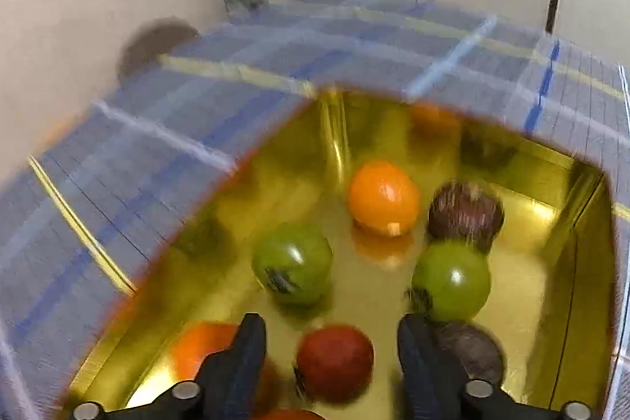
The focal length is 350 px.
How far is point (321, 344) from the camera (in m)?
0.127
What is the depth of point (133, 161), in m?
0.261
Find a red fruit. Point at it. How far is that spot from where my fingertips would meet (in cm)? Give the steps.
Where the fingertips would meet: pixel (333, 328), depth: about 12.9 cm
Red fruit: pixel (334, 361), depth: about 12.4 cm
Ahead = object depth - fingertip depth = 12.4 - 12.9 = -0.5 cm
Right of the fingertips: about 0.0 cm
Down from the fingertips: about 1.2 cm
Straight-line distance = sqrt(ahead^2 + right^2 + down^2) = sqrt((-0.5)^2 + 0.0^2 + 1.2^2) = 1.3 cm
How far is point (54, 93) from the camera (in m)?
1.053
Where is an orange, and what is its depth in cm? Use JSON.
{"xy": [383, 196], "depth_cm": 17.2}
